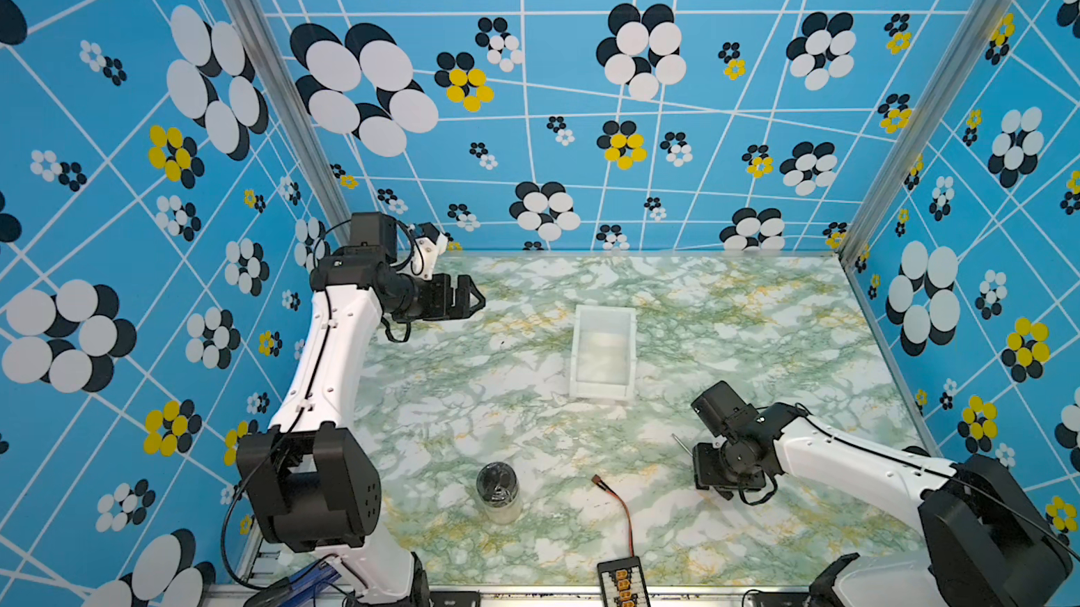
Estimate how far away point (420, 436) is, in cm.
94.0
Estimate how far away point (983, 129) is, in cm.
86.5
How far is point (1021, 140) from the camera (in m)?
0.787
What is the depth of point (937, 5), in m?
0.837
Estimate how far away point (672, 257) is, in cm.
122.4
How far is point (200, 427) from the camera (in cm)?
76.3
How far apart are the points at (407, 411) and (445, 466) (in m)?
0.142
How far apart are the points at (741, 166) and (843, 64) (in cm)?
25.1
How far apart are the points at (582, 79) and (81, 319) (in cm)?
80.2
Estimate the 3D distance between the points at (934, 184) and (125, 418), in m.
1.335
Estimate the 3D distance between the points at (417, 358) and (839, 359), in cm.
85.5
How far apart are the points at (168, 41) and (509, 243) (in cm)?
70.5
